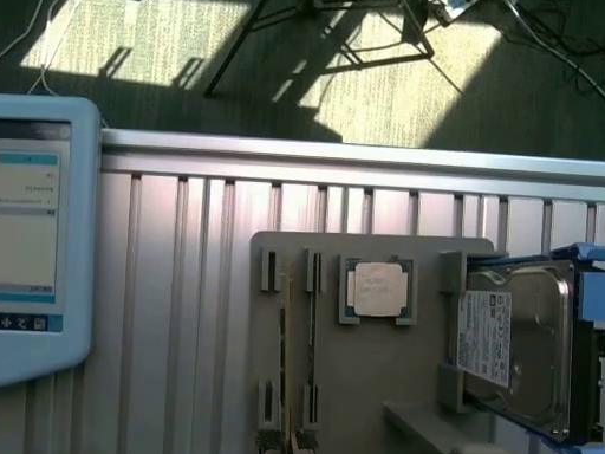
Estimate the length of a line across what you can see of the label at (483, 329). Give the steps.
Real size ≈ 6.2 cm
Edge pixels: (482, 378), (485, 293)
Apparent size = √((485 - 482)² + (378 - 293)²) = 85 px
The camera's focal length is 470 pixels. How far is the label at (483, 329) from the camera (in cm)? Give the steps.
Distance from the camera = focal length × real size / apparent size = 470 × 6.2 / 85 = 34.3 cm
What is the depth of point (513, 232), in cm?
40.5
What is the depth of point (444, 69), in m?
1.250
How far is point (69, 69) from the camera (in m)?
1.226
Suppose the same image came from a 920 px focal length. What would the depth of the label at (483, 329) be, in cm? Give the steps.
Distance from the camera = focal length × real size / apparent size = 920 × 6.2 / 85 = 67.1 cm
